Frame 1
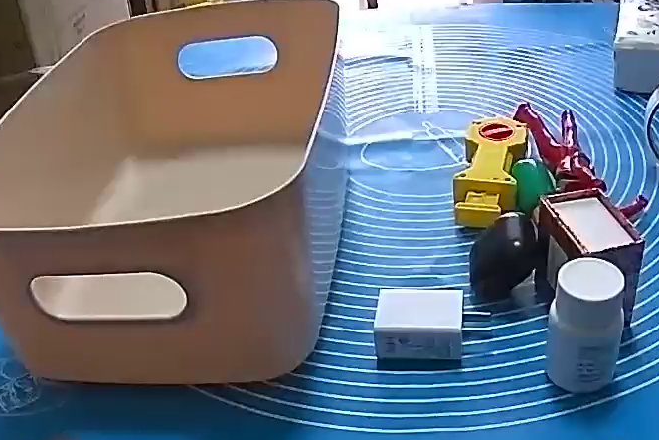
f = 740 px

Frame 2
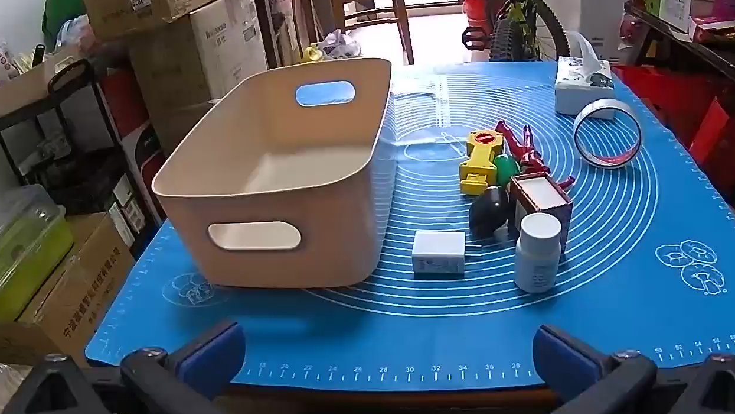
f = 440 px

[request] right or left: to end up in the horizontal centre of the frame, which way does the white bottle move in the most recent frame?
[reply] Left
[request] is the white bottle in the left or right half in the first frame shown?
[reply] Right
